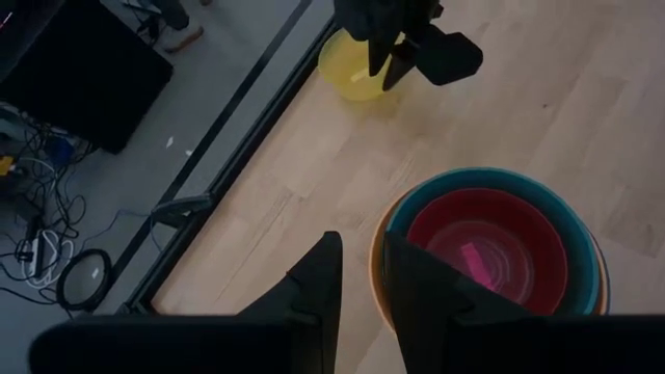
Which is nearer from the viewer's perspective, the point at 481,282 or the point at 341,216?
the point at 481,282

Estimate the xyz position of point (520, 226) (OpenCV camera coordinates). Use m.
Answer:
(0.161, 0.032, 0.290)

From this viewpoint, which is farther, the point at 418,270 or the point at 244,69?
the point at 244,69

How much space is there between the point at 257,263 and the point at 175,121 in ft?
5.348

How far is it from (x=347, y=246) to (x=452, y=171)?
0.568 ft

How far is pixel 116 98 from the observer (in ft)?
5.816

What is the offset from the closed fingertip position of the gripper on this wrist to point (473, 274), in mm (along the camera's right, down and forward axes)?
(114, 57, 190)

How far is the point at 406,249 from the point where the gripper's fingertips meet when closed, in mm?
21

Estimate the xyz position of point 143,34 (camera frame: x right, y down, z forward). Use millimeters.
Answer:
(-1299, -1057, 2265)

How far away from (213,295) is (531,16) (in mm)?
570

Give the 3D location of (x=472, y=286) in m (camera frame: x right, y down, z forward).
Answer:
(0.029, 0.020, 0.070)

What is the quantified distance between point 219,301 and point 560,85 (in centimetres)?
50.7

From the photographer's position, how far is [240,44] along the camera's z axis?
1.873 meters

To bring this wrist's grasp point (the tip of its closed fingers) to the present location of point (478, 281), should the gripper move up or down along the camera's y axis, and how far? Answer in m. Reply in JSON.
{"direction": "down", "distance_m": 0.061}

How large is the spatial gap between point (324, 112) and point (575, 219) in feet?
1.154

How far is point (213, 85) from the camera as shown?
5.950 ft

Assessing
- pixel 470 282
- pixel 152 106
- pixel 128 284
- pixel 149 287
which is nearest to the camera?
pixel 470 282

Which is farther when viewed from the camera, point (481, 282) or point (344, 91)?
point (344, 91)

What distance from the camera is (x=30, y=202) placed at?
1.929 metres

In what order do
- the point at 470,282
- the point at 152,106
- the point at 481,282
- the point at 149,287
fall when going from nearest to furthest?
1. the point at 470,282
2. the point at 481,282
3. the point at 149,287
4. the point at 152,106

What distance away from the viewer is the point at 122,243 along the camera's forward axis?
1.596 m

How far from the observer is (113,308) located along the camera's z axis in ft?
4.834

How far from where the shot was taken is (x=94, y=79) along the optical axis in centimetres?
166.1

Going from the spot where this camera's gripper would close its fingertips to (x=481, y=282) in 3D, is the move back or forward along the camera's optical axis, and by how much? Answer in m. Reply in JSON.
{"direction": "forward", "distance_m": 0.186}

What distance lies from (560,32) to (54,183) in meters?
2.474

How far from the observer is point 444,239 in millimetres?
308

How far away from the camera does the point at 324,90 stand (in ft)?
1.716
